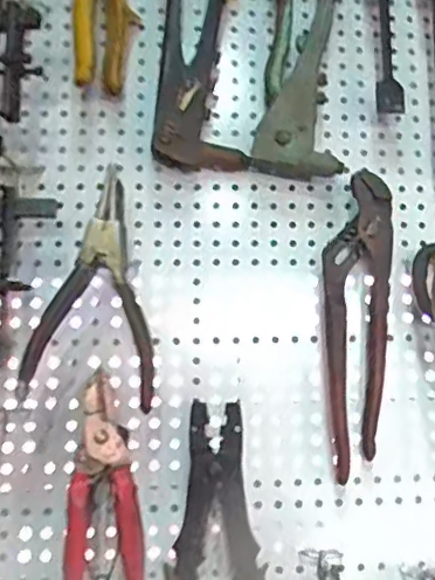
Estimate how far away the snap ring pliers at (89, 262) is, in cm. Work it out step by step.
Opposite edges: (111, 166), (147, 413)
Physical size across the line of sight ≈ 18.0 cm
Size in the image = √((147 − 111)² + (413 − 166)²) = 250 px
Focal length ≈ 660 px
Depth = focal length × physical size / size in the image = 660 × 18.0 / 250 = 47.5 cm
